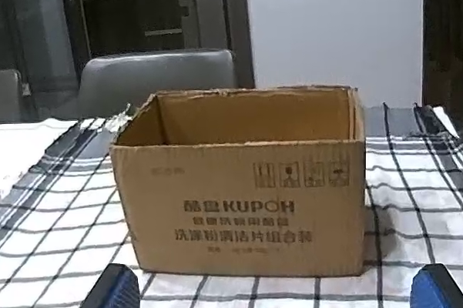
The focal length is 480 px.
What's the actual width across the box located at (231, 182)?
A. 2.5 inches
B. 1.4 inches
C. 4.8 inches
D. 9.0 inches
D
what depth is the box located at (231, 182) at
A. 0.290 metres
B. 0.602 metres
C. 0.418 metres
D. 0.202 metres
C
